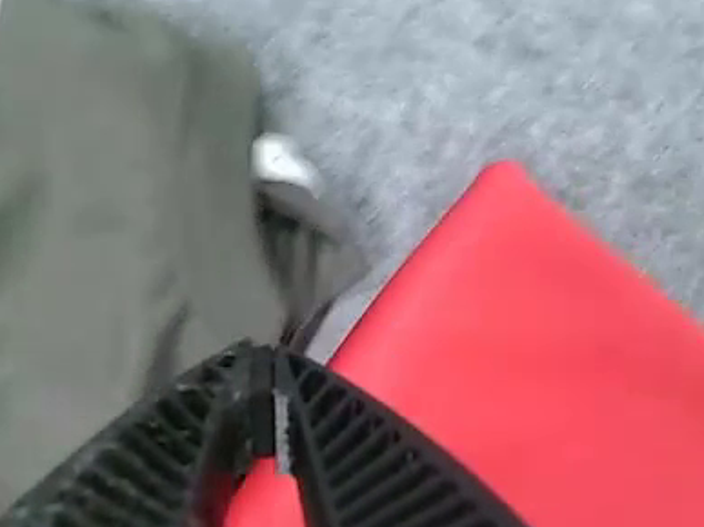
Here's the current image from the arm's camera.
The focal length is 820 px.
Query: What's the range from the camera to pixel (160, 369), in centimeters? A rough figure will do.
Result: approx. 23 centimeters
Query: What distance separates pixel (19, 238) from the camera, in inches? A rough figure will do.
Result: approx. 8 inches
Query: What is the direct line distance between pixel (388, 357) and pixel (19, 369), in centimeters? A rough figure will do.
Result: approx. 10 centimeters
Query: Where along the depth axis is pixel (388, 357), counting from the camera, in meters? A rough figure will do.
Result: approx. 0.22 meters
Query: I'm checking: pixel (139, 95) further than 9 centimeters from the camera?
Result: yes
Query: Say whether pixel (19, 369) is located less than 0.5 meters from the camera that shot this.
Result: yes
